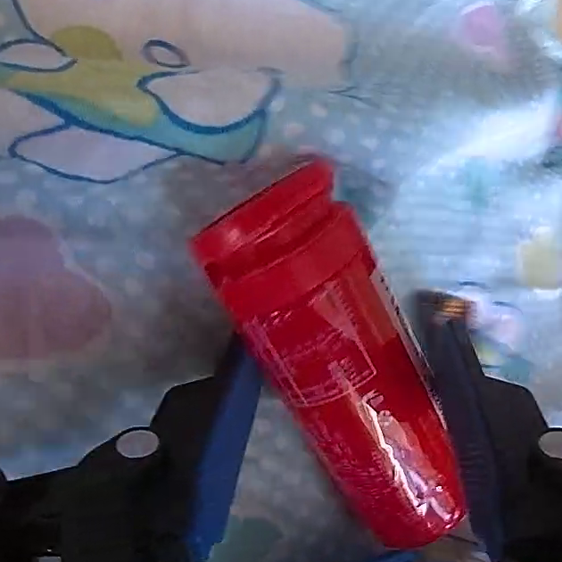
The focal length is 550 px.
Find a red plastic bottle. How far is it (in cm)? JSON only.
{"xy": [290, 266], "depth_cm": 10.1}
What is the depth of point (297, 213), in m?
0.102
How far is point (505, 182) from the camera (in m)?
0.210
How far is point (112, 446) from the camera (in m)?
0.075
